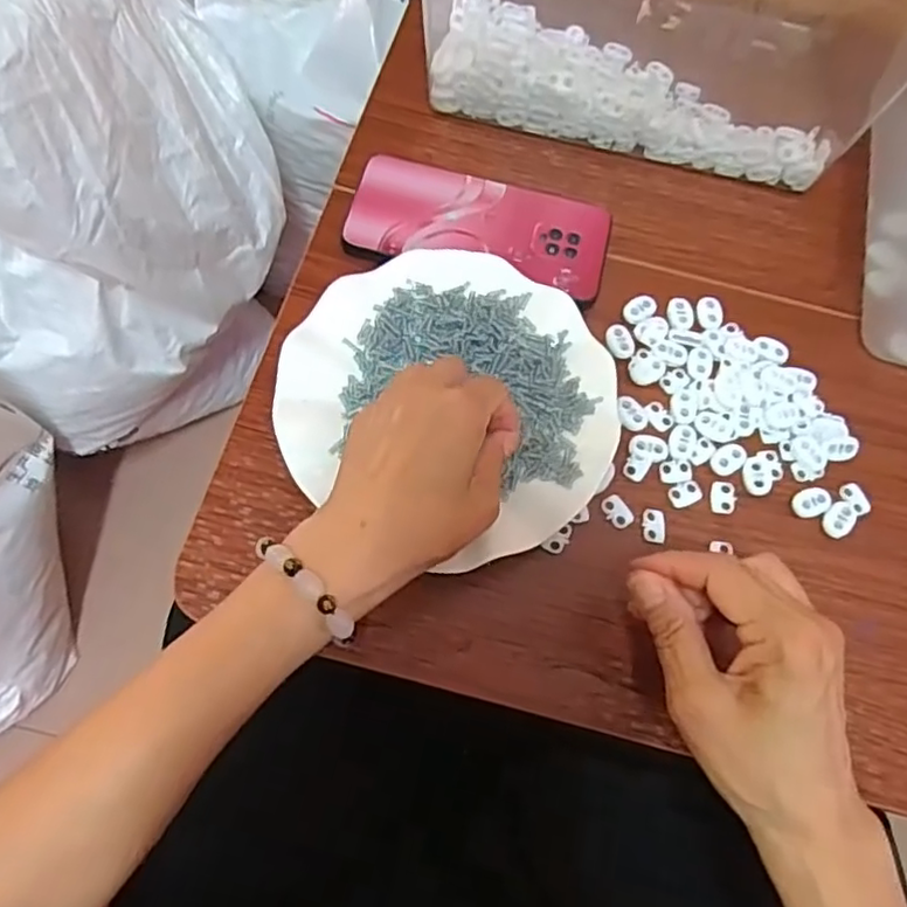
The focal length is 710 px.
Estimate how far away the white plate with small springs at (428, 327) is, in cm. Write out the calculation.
Edges: (272, 419), (620, 419)
True span across the view ≈ 19.6 cm
Span in pixels = 620 − 272 = 348 px
Depth = focal length × true span / span in pixels = 710 × 19.6 / 348 = 40.0 cm
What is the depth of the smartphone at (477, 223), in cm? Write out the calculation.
Edges: (354, 196), (604, 259)
True span across the view ≈ 16.4 cm
Span in pixels = √((604 − 354)² + (259 − 196)²) = 258 px
Depth = focal length × true span / span in pixels = 710 × 16.4 / 258 = 45.1 cm
